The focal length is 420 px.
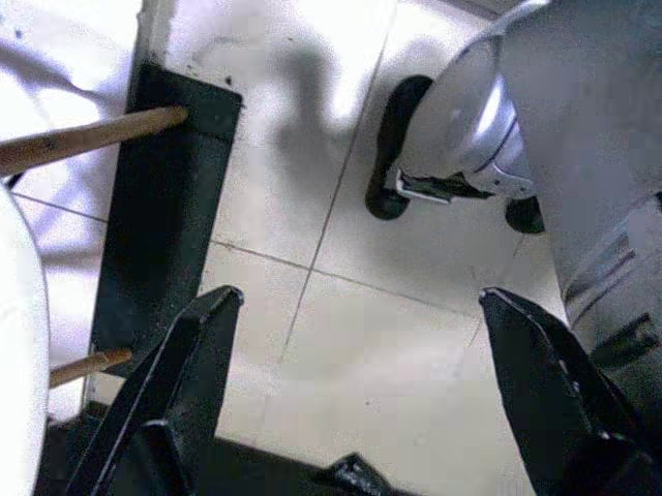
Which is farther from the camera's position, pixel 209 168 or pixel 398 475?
pixel 398 475

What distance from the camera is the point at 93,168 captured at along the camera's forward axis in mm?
564

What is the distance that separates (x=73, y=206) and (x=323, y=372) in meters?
0.438

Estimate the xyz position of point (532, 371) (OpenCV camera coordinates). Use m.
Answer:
(0.039, 0.025, 0.084)

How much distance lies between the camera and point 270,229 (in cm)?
61.3

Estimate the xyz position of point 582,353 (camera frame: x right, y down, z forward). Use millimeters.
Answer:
(45, 20, 76)

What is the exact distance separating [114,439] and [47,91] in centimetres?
57.7

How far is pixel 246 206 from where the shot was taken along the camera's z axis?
60.0cm

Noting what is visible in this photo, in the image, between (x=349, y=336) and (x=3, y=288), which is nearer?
(x=3, y=288)

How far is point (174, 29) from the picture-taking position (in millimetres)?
518

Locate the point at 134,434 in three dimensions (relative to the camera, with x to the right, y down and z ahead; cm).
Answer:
(-3.1, 2.9, 6.5)

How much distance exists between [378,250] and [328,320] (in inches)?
5.35

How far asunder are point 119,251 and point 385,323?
1.334ft

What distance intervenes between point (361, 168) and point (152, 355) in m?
0.537

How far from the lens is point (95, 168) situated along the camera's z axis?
0.565 meters

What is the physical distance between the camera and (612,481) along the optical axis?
6.8cm

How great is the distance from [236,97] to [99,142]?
0.210m

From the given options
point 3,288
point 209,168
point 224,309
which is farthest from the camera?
point 209,168

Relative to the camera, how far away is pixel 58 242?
586 millimetres

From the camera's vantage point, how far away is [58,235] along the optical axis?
583 mm

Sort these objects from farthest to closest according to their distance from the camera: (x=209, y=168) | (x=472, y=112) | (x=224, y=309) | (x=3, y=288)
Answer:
1. (x=209, y=168)
2. (x=472, y=112)
3. (x=3, y=288)
4. (x=224, y=309)

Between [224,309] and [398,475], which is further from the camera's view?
[398,475]

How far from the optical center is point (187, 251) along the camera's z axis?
610mm
